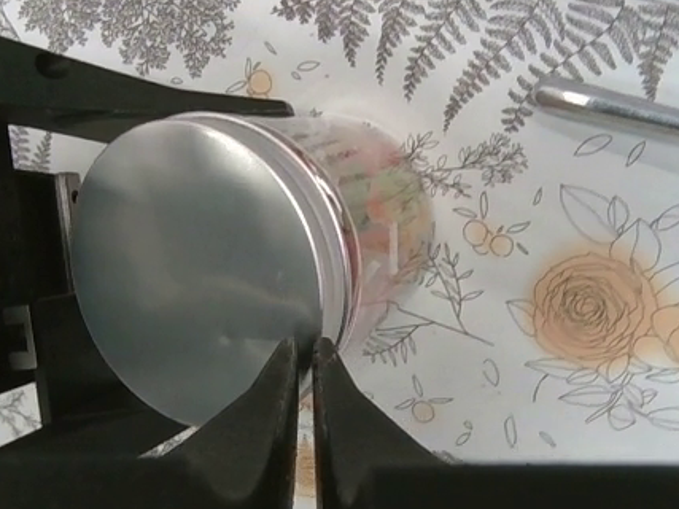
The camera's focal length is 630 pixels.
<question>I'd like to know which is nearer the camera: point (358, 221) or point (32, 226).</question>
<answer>Point (358, 221)</answer>
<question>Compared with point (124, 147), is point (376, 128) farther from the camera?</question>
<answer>Yes</answer>
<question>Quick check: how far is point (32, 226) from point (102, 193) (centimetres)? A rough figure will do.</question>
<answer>7 centimetres</answer>
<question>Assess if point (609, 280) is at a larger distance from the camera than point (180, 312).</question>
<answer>Yes</answer>
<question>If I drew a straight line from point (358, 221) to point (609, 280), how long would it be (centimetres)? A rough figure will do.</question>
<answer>11 centimetres</answer>
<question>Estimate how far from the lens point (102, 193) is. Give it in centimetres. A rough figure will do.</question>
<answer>17 centimetres</answer>
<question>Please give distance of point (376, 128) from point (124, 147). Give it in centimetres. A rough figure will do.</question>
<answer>11 centimetres</answer>
